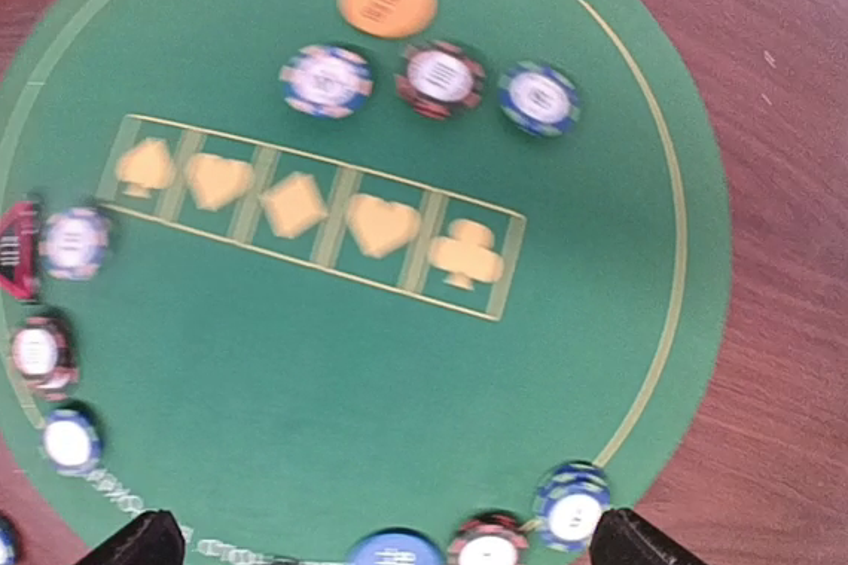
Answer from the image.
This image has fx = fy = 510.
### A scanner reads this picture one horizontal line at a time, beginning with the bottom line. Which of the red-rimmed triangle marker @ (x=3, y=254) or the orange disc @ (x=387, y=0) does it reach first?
The red-rimmed triangle marker.

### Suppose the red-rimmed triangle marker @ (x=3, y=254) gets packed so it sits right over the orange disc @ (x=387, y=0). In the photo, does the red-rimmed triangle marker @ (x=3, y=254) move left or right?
Right.

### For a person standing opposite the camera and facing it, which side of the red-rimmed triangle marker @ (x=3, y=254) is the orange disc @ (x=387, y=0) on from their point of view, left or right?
Left.

